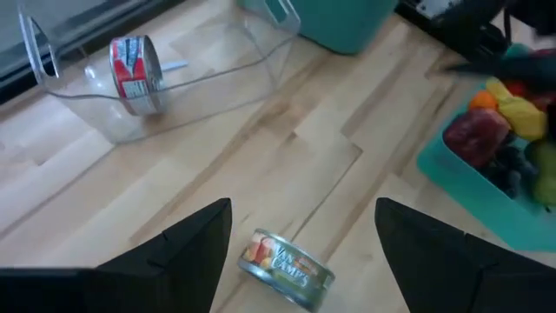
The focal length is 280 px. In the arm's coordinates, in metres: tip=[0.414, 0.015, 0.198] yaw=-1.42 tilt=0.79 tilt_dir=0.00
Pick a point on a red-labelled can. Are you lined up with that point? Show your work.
Red-labelled can: pixel (131, 74)
Spot straight below the gripper: (269, 250)
Error right in the image ≈ -0.139 m
Error up in the image ≈ 0.163 m
Image right, in the arm's axes = (cos(yaw), sin(yaw)) = (cos(-1.42), sin(-1.42)) = (0.150, -0.989)
Image up, in the arm's axes = (-sin(yaw), cos(yaw)) = (0.989, 0.150)
Move = error right × image right + error up × image up = -0.139 × (0.150, -0.989) + 0.163 × (0.989, 0.150) = (0.140, 0.162) m
Goal = tip + move = (0.414, 0.015) + (0.140, 0.162) = (0.554, 0.177) m
Distance to move = √(0.140² + 0.162²) = 0.214 m
Lined up (within 0.02 m)? 0.214 ≥ 0.02, so no
